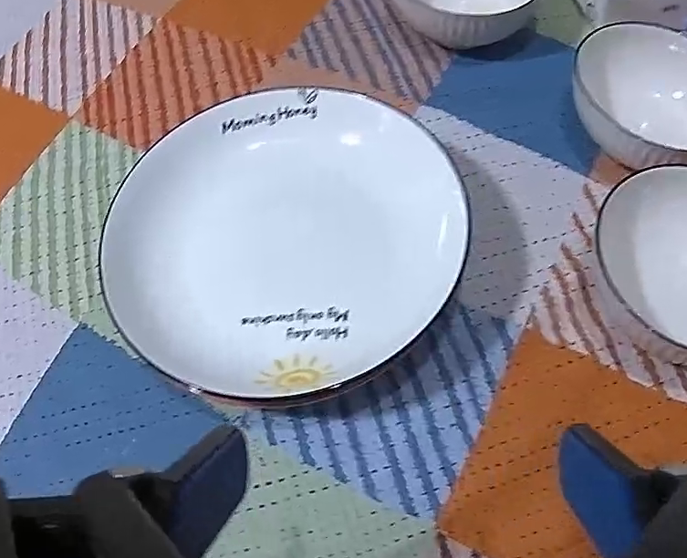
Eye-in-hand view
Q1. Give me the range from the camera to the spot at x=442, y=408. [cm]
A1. Roughly 35.4 cm

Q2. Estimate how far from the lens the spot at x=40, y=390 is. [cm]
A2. Roughly 37.2 cm

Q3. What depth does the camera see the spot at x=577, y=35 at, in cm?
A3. Roughly 49.3 cm

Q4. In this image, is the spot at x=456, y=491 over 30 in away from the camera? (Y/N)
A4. N

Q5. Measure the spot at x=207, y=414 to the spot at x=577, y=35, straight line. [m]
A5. Roughly 0.394 m

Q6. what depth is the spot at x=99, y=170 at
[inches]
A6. Roughly 17.7 in

